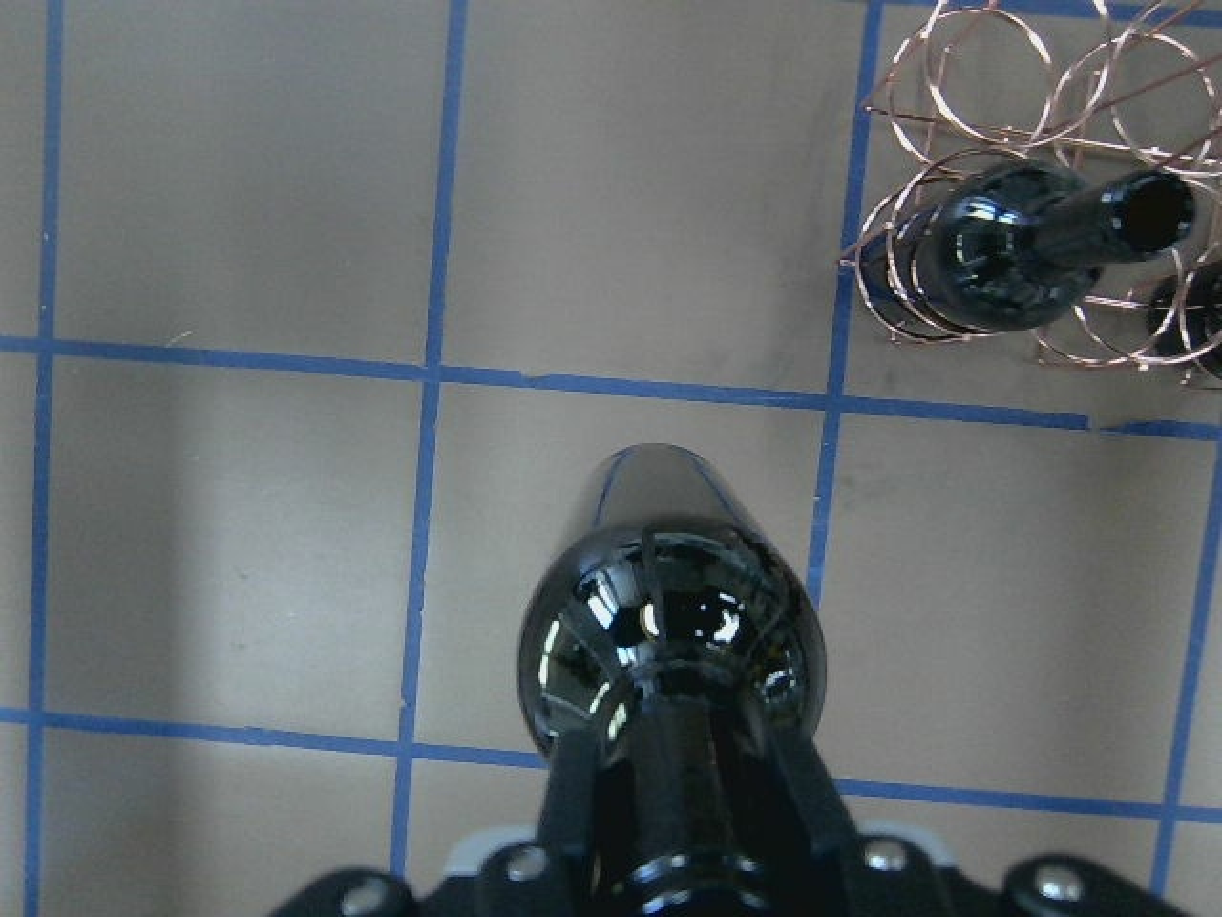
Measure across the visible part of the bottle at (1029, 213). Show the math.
True size ≈ 6.3 cm
Opposite edges: (999, 166), (1081, 295)
Size in the image = √((1081 − 999)² + (295 − 166)²) = 153 px
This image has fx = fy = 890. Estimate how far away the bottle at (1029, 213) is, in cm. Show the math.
Depth = focal length × true size ÷ size in the image = 890 × 6.3 ÷ 153 = 36.6 cm
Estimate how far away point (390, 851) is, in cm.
57.3
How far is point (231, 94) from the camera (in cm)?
53.2
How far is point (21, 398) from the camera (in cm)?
55.2
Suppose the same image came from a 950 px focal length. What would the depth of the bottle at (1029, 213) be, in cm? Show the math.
Depth = focal length × true size ÷ size in the image = 950 × 6.3 ÷ 153 = 39.1 cm
